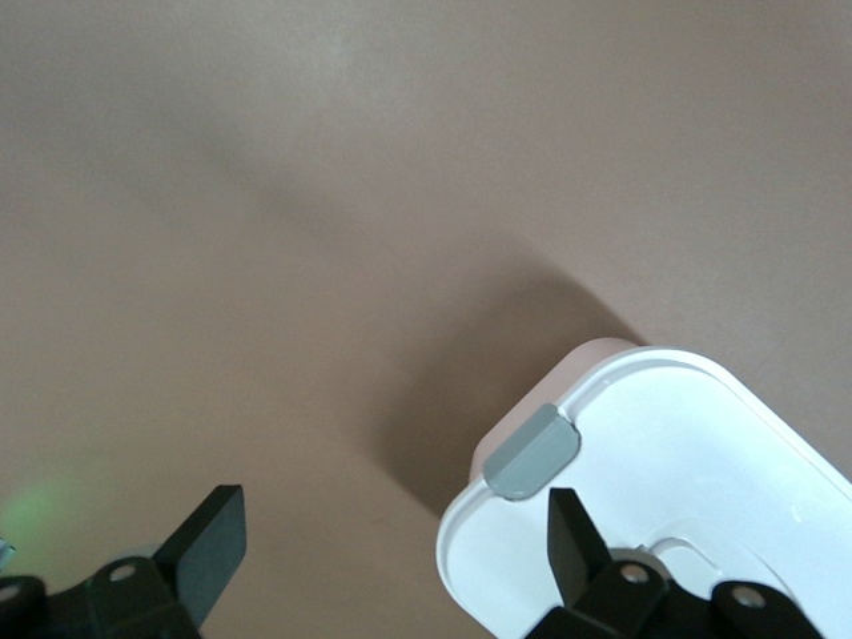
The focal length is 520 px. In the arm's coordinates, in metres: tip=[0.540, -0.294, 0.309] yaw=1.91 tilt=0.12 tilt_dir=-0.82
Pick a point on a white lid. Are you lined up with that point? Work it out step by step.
White lid: at (687, 471)
Spot straight below the gripper: (455, 350)
Offset right in the picture: about 0.156 m
Offset up in the picture: about -0.058 m
Picture right, in the arm's axes = (cos(yaw), sin(yaw)) = (cos(1.91), sin(1.91)) = (-0.333, 0.943)
Picture up, in the arm's axes = (-sin(yaw), cos(yaw)) = (-0.943, -0.333)
Move = offset right * picture right + offset up * picture up = 0.156 * (-0.333, 0.943) + (-0.058) * (-0.943, -0.333) = (0.003, 0.166) m
New position = tip + move = (0.540, -0.294) + (0.003, 0.166) = (0.543, -0.128) m
Distance to move = sqrt(0.003^2 + 0.166^2) = 0.166 m
Lined up (within 0.02 m)? 0.166 >= 0.02, so no
